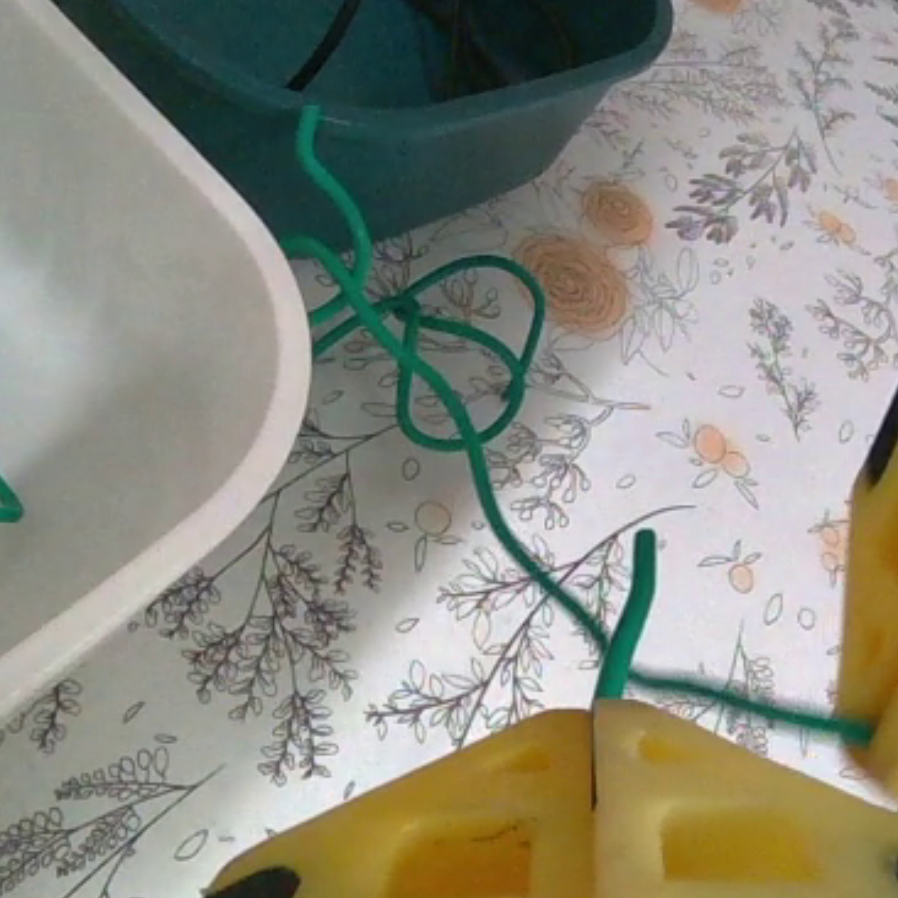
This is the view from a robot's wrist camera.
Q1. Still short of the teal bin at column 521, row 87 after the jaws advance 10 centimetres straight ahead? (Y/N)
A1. Y

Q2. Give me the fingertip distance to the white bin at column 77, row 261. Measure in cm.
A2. Something like 16.7 centimetres.

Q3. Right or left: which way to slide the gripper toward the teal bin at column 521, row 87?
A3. Hmm, left.

